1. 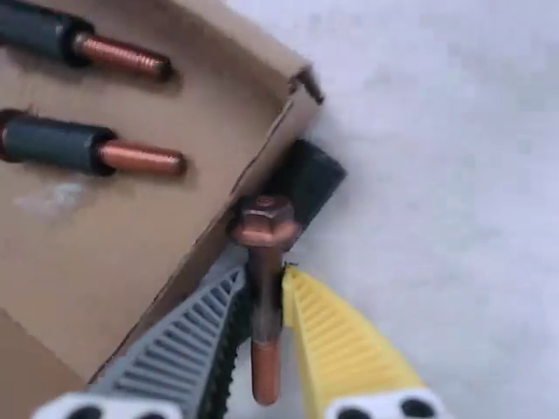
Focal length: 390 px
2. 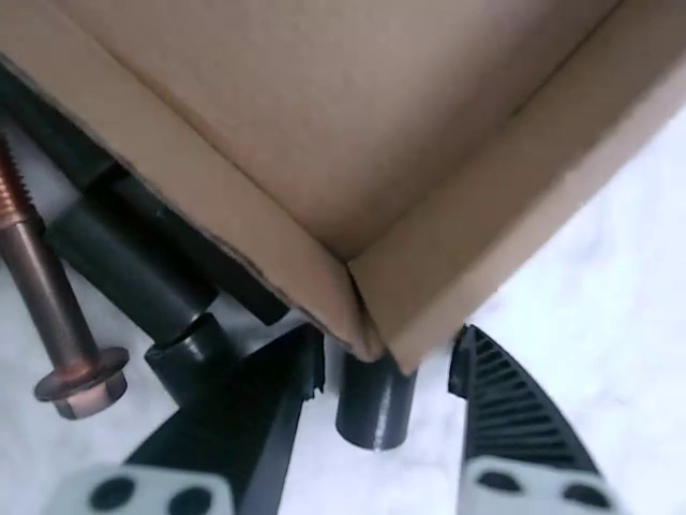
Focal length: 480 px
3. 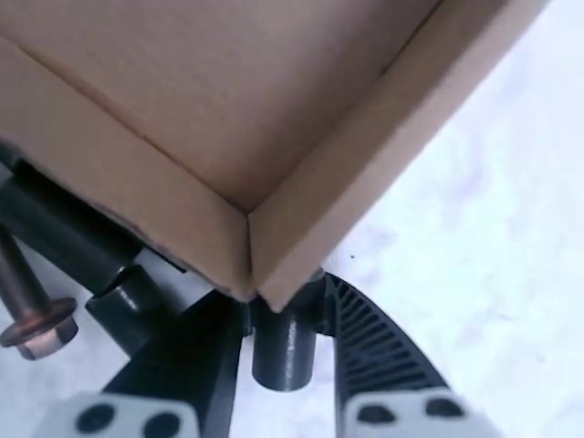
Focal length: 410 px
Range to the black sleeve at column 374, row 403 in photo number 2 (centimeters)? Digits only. 11.4
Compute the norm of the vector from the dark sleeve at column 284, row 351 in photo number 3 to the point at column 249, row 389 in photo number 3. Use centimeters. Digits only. 3.7
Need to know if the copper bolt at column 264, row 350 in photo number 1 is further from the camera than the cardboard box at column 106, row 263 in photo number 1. no
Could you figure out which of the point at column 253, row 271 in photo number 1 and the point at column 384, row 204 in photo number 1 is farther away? point at column 384, row 204 in photo number 1
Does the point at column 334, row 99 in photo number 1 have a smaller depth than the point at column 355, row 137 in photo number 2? no
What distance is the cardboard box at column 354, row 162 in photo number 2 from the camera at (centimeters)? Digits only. 11.7
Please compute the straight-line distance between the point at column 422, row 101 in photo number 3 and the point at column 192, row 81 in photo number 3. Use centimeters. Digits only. 6.3
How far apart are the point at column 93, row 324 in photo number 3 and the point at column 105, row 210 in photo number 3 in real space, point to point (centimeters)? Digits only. 6.9
